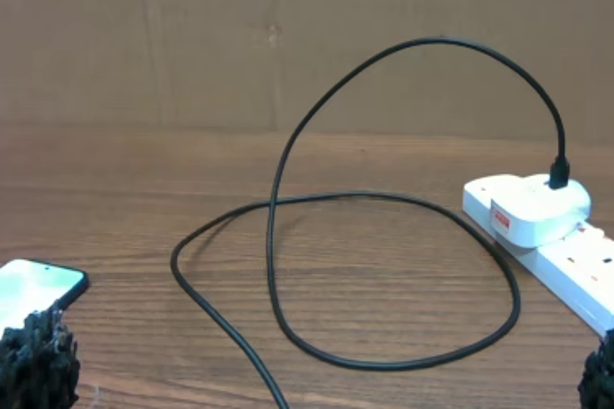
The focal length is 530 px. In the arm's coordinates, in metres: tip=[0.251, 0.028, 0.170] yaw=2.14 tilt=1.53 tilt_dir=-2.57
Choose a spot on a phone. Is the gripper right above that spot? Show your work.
Phone: at (28, 284)
Where the gripper would land: below the picture
Gap right in the picture ≈ -0.234 m
Gap up in the picture ≈ 0.229 m
Picture right, in the arm's axes = (cos(yaw), sin(yaw)) = (cos(2.14), sin(2.14)) = (-0.539, 0.842)
Picture up, in the arm's axes = (-sin(yaw), cos(yaw)) = (-0.842, -0.539)
Move = gap right * picture right + gap up * picture up = -0.234 * (-0.539, 0.842) + 0.229 * (-0.842, -0.539) = (-0.067, -0.320) m
Target = tip + move = (0.251, 0.028) + (-0.067, -0.320) = (0.184, -0.292) m
Length of the move = sqrt((-0.067)^2 + (-0.320)^2) = 0.327 m
Lined up (within 0.02 m)? 0.327 >= 0.02, so no
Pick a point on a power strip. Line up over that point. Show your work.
Power strip: at (608, 284)
Where the gripper would land: below the picture
Gap right in the picture ≈ 0.167 m
Gap up in the picture ≈ 0.204 m
Picture right, in the arm's axes = (cos(yaw), sin(yaw)) = (cos(2.14), sin(2.14)) = (-0.539, 0.842)
Picture up, in the arm's axes = (-sin(yaw), cos(yaw)) = (-0.842, -0.539)
Move = gap right * picture right + gap up * picture up = 0.167 * (-0.539, 0.842) + 0.204 * (-0.842, -0.539) = (-0.262, 0.031) m
Target = tip + move = (0.251, 0.028) + (-0.262, 0.031) = (-0.011, 0.059) m
Length of the move = sqrt((-0.262)^2 + 0.031^2) = 0.264 m
Lined up before moving (within 0.02 m)? 0.264 >= 0.02, so no
